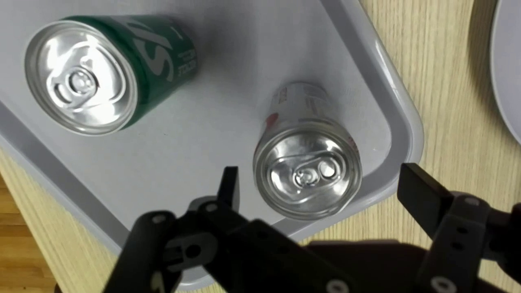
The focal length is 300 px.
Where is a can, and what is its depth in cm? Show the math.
Location: (306, 157)
Edges: (254, 175), (348, 131)
Size in the image = √((348 − 254)² + (175 − 131)²) = 104 px
True size ≈ 5.3 cm
Depth = focal length × true size ÷ size in the image = 300 × 5.3 ÷ 104 = 15.3 cm
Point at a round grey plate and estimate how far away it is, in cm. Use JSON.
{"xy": [505, 40], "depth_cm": 21.1}
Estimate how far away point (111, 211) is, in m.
0.295
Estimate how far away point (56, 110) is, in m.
0.145
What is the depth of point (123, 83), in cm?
13.8
